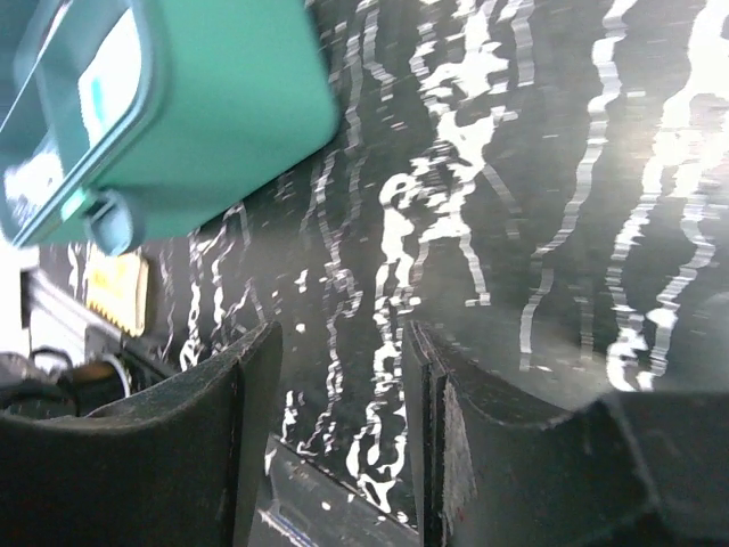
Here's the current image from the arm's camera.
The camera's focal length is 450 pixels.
Query: How far from the camera would you say the spot at column 214, row 381 is?
Result: 3.6 inches
Query: How far from the camera would you say the spot at column 8, row 367 is?
Result: 15.6 inches
Query: How far from the camera would you say the spot at column 252, row 141 is?
Result: 9.6 inches
Query: How far from the camera would you say the spot at column 272, row 282 is?
Result: 13.2 inches
Query: How far from the camera would you say the spot at column 149, row 163 is?
Result: 8.9 inches
